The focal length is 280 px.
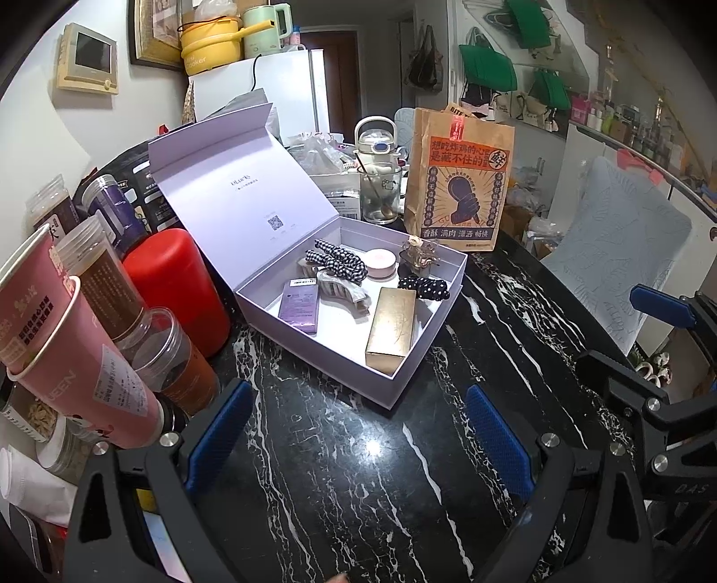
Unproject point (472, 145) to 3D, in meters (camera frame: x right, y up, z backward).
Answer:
(0.167, 0.231, -0.327)

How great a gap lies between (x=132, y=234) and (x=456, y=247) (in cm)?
48.5

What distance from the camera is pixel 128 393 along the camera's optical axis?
136 millimetres

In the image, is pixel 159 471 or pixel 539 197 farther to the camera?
pixel 539 197

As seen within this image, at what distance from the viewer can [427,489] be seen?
20.4cm

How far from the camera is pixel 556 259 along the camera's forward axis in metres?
0.761

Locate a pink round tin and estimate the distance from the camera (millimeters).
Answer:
[380, 261], 405 millimeters

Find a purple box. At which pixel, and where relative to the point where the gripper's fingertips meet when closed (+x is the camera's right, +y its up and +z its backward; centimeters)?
[299, 304], offset (-7.5, 3.4, -22.4)

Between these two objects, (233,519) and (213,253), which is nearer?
(233,519)

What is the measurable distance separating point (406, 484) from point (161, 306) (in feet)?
0.979

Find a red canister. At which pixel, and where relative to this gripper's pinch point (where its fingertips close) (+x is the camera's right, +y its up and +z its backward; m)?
[173,287], offset (-0.191, 0.051, -0.109)

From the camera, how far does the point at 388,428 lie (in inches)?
9.98

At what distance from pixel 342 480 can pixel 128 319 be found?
0.804ft

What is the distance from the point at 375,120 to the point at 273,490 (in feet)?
2.142

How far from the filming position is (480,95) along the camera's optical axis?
55.49 inches

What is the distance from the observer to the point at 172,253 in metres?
0.235

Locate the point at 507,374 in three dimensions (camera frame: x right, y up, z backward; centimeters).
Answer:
(17.8, -8.3, -28.4)

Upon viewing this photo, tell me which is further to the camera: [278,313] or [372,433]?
[278,313]

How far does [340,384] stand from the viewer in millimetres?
292

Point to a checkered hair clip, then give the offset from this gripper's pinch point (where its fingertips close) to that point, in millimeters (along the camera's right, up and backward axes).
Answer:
(336, 265), offset (-26, 84, -220)

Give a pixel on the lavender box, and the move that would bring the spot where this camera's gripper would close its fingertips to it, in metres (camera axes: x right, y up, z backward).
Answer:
[395,386], offset (0.035, -0.042, -0.117)

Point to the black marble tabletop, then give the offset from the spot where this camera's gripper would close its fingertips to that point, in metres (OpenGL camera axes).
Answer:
(341, 471), offset (-0.015, -0.122, -0.093)

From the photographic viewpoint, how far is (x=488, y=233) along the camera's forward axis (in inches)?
16.97
